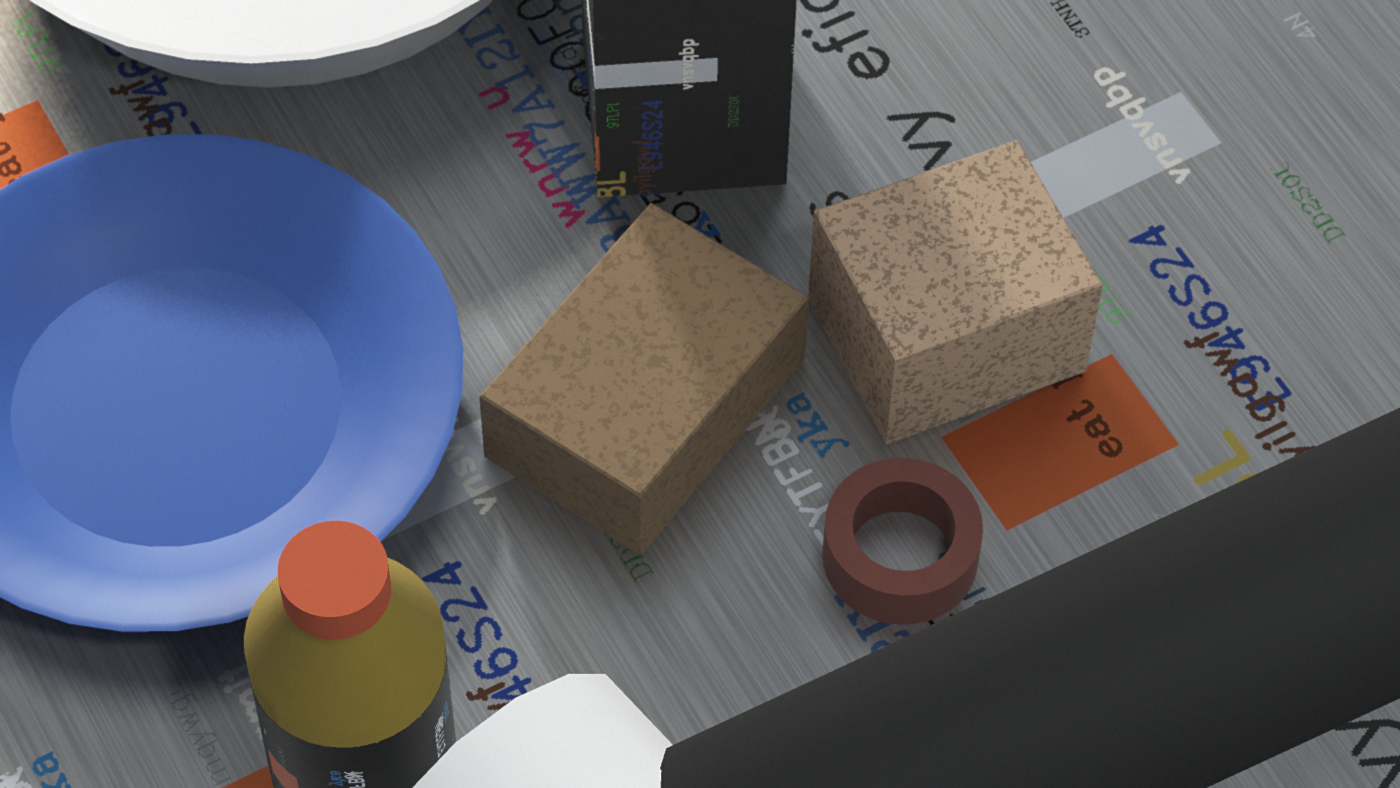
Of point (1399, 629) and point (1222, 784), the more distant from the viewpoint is point (1222, 784).
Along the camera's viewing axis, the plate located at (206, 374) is 44 in out.
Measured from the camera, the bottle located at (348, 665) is 38 in away.
